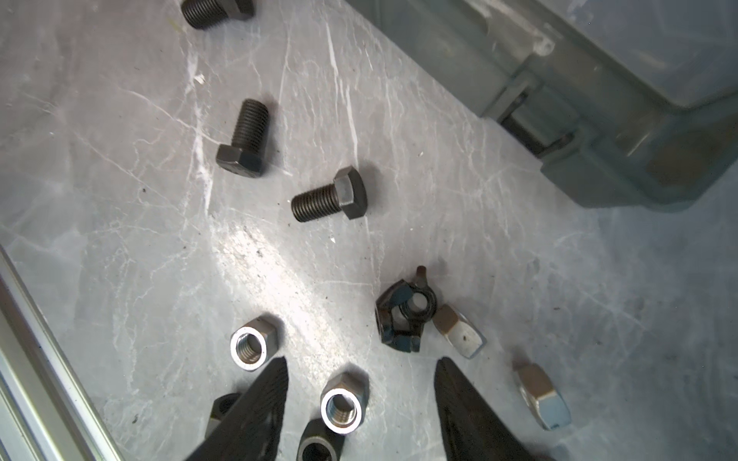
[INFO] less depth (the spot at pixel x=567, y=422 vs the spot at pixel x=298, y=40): The spot at pixel x=567, y=422
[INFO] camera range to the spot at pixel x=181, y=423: 6.7 inches
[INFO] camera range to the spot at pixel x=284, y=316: 6.3 inches
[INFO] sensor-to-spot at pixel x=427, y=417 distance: 5.7 inches
